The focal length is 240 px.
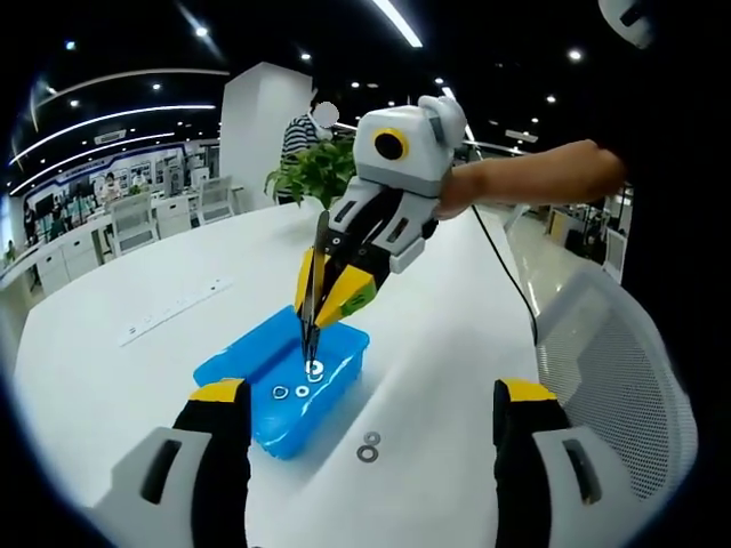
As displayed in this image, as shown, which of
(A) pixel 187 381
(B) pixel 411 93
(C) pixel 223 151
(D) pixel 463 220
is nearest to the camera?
(A) pixel 187 381

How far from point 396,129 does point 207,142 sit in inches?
231.30

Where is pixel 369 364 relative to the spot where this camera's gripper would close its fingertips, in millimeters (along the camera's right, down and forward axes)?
(-5, 56, 179)

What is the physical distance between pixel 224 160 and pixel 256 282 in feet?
11.260

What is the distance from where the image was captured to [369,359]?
0.303m

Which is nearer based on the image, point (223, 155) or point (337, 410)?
point (337, 410)

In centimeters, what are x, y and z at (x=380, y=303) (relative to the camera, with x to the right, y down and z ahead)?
(1.9, 5.0, 43.0)

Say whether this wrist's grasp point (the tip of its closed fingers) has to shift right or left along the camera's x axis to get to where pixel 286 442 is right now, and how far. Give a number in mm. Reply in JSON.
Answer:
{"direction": "left", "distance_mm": 72}

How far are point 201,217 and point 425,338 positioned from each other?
104.80 inches

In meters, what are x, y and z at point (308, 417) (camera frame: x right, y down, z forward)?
(-0.054, 0.125, 0.181)

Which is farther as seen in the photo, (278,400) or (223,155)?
(223,155)

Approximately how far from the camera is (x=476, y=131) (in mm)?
4529

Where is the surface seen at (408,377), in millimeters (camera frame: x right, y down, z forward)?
(47, 126, 278)

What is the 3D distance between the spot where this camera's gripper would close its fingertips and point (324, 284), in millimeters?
86

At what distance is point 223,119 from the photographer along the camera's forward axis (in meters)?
2.552

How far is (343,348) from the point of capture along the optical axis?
0.286m

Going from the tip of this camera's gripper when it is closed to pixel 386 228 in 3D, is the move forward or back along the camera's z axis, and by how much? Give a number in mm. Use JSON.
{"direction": "forward", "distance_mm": 64}

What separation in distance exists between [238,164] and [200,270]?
3031 mm

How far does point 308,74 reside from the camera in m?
2.767

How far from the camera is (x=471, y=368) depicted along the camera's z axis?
0.950ft

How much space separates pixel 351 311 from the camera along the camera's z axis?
0.162 m

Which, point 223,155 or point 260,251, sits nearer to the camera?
point 260,251

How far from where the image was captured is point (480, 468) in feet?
0.519

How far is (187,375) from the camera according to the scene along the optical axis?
226mm

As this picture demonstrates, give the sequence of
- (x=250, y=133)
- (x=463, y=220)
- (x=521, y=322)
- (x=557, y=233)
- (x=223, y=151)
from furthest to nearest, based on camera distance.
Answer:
(x=557, y=233), (x=223, y=151), (x=250, y=133), (x=463, y=220), (x=521, y=322)

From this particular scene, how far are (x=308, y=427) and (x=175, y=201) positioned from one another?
2.606 meters

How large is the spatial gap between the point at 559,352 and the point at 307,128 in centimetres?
165.8
